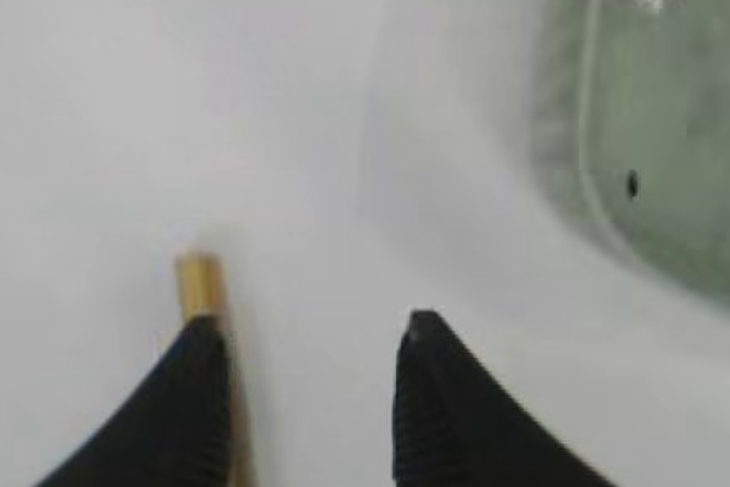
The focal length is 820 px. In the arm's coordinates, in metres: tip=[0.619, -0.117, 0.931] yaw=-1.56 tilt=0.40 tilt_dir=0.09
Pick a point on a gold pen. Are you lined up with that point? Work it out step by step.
Gold pen: pixel (200, 282)
Going straight down, the gripper lands at: (313, 230)
Error right in the picture ≈ -0.035 m
Error up in the picture ≈ -0.015 m
Picture right, in the arm's axes = (cos(yaw), sin(yaw)) = (cos(-1.56), sin(-1.56)) = (0.011, -1.000)
Picture up, in the arm's axes = (-sin(yaw), cos(yaw)) = (1.000, 0.011)
Move = error right · picture right + error up · picture up = -0.035 · (0.011, -1.000) + (-0.015) · (1.000, 0.011) = (-0.015, 0.035) m
Goal = tip + move = (0.619, -0.117) + (-0.015, 0.035) = (0.604, -0.082) m
Distance to move = √((-0.015)² + 0.035²) = 0.038 m
Lined up (within 0.02 m)? 0.038 ≥ 0.02, so no
